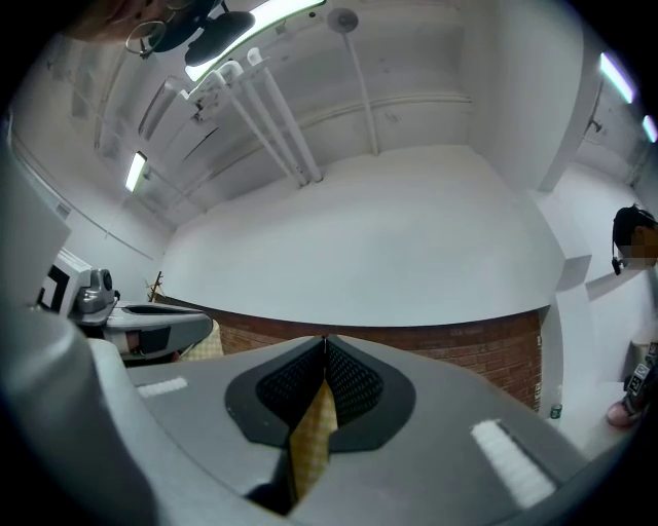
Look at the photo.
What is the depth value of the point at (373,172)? 4.2 feet
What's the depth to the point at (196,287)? 5.1 feet
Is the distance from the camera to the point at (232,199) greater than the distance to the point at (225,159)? yep
